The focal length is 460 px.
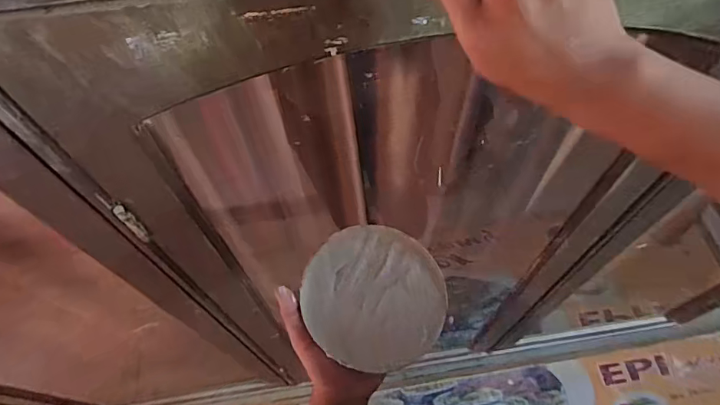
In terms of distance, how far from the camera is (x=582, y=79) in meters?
0.271

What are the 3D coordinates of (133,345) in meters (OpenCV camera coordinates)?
(-0.951, 0.602, 1.940)

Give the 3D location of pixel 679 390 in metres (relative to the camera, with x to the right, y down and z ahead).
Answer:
(1.323, 0.777, 1.908)

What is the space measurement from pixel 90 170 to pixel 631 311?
2.252m

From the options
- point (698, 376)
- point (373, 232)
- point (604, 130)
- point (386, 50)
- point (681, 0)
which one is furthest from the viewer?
point (698, 376)

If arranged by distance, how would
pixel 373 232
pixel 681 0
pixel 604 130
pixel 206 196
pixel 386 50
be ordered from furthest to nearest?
pixel 206 196, pixel 386 50, pixel 373 232, pixel 681 0, pixel 604 130

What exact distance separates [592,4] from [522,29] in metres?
0.043

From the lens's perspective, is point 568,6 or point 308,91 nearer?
point 568,6

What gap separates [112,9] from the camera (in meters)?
0.319

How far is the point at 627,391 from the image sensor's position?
1.915 m

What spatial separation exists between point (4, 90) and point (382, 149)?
553mm

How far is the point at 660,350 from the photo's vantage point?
1.941 metres

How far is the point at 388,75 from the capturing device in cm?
68.4

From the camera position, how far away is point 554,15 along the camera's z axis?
25.6 cm

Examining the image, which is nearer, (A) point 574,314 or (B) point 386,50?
(B) point 386,50

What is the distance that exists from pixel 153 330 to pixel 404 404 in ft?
3.627

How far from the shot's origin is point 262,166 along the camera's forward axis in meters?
0.853

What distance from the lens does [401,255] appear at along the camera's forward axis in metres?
0.504

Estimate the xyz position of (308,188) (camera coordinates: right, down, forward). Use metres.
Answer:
(-0.100, -0.027, 0.889)

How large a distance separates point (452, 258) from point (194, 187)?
1.427 metres

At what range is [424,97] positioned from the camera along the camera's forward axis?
752 mm

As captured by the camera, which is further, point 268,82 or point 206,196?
point 206,196

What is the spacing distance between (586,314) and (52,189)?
2.175 metres
